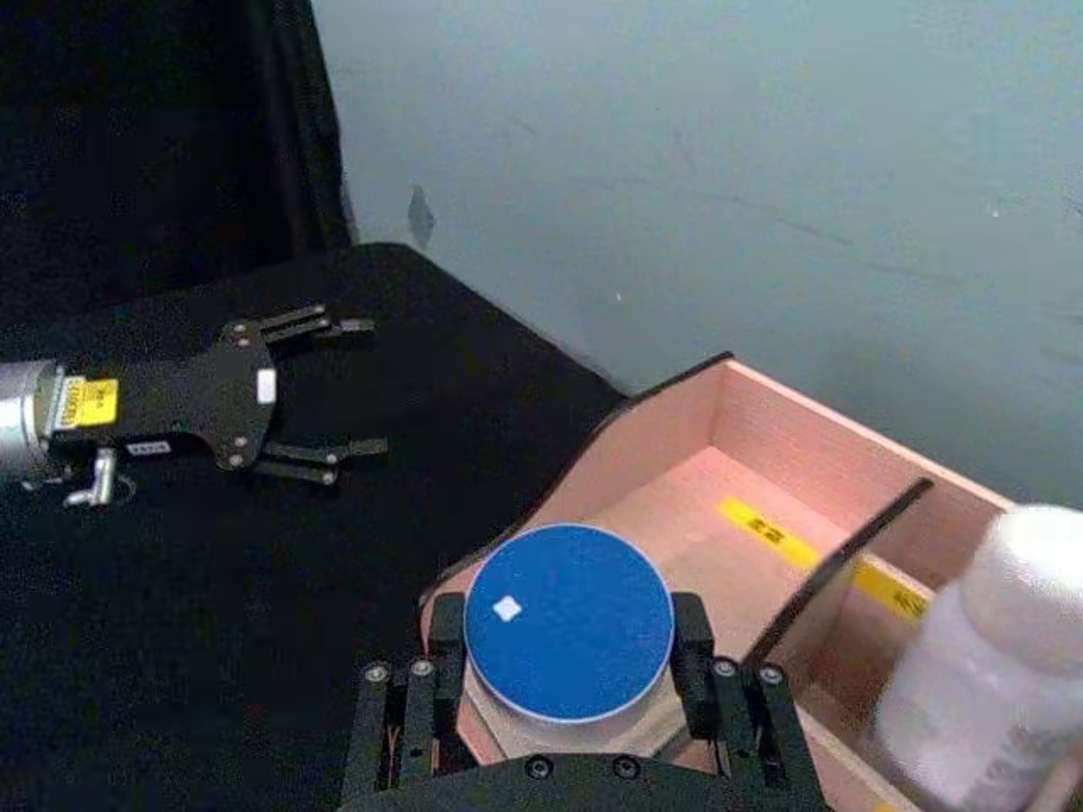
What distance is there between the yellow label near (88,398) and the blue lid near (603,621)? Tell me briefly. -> 280 millimeters
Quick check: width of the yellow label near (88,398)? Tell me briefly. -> I'd put it at 23 millimeters.
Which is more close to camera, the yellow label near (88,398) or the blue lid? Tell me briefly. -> The blue lid is closer.
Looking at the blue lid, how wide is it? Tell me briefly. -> Roughly 46 millimeters.
